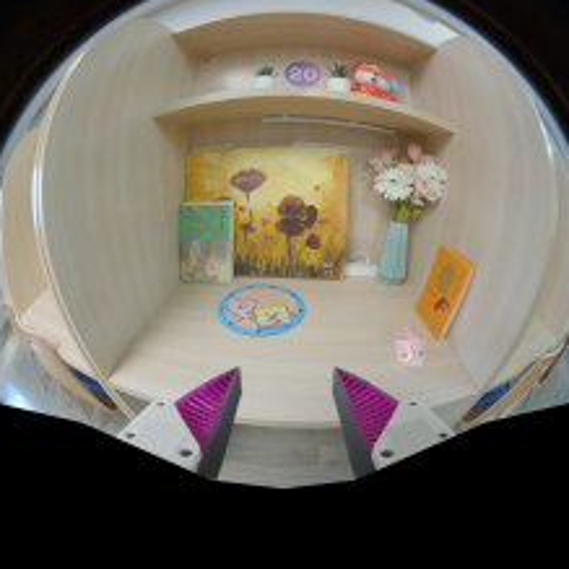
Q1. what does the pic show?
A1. It shows a two-finger gripper in front of a light wood desk booth holding a poppy painting, books, a flower vase and a round cartoon mat.

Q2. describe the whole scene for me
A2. A fisheye view of a light wooden desk cubicle with a shelf above it, seen past two gripper fingers with magenta ribbed pads. On the desk are a poppy painting, a green and beige book, a vase of pink and white flowers, an orange book, a round mat with a cartoon pig and a small pink object. The shelf holds two small potted plants, a purple disc with 20 on it and a red plush-like figure.

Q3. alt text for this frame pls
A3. Robot gripper facing a decorated wooden desk nook with a flower painting, books and a vase.

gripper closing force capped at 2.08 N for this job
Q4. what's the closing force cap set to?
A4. The closing force is capped at 2.08 N.

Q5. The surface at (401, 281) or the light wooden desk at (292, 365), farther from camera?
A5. surface at (401, 281)

